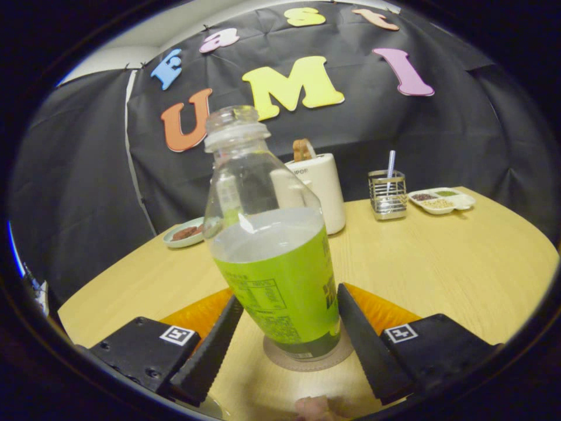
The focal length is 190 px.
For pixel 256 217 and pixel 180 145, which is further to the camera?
pixel 180 145

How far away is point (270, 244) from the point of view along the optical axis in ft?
0.285

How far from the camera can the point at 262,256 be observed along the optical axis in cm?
8.6

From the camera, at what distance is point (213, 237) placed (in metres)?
0.095

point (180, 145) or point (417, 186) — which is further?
point (180, 145)

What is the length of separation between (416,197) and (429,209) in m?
0.090

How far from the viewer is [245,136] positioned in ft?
0.317

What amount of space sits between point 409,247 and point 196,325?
0.292 m

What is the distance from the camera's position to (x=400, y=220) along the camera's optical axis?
32.6 centimetres

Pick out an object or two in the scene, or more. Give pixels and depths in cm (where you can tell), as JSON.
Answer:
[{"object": "white appliance", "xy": [323, 193], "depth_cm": 30.3}, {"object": "bottle", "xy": [273, 257], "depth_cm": 8.6}, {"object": "small pale green dish", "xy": [183, 244], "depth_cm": 43.9}, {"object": "round brownish coaster", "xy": [308, 358]}, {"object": "metal wire holder", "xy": [387, 196]}, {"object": "light wood table", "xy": [437, 263], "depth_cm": 17.2}]

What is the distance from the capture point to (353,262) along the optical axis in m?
0.244

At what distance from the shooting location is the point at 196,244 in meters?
0.451

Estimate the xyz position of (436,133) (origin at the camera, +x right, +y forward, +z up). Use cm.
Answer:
(53.4, 41.9, 31.6)

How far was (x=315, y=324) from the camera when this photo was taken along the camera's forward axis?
100 mm

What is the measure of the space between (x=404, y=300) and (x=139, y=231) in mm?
1101

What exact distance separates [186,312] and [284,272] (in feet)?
0.256

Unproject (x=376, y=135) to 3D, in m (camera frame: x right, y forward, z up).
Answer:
(0.299, 0.497, 0.277)

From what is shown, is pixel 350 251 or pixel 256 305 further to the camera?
pixel 350 251
